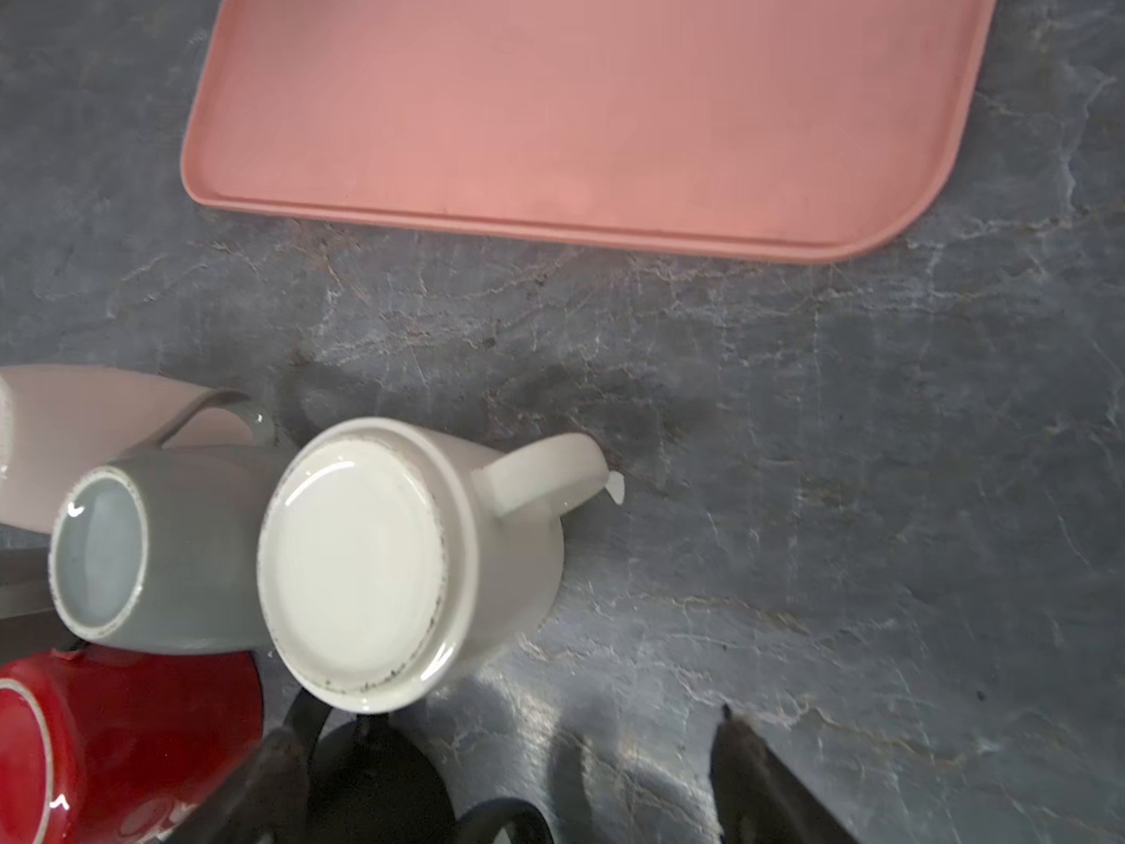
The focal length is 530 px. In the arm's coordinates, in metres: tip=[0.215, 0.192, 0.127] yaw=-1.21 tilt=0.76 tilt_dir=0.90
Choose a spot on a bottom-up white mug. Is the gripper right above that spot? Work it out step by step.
Bottom-up white mug: at (375, 565)
Where the gripper would land: (635, 650)
Error right in the picture ~ -0.055 m
Error up in the picture ~ 0.030 m
Picture right, in the arm's axes = (cos(yaw), sin(yaw)) = (cos(-1.21), sin(-1.21)) = (0.353, -0.936)
Picture up, in the arm's axes = (-sin(yaw), cos(yaw)) = (0.936, 0.353)
Move = error right * picture right + error up * picture up = -0.055 * (0.353, -0.936) + 0.030 * (0.936, 0.353) = (0.009, 0.062) m
Goal = tip + move = (0.215, 0.192) + (0.009, 0.062) = (0.224, 0.254) m
Distance to move = sqrt(0.009**2 + 0.062**2) = 0.063 m
Lined up (within 0.02 m)? 0.063 >= 0.02, so no
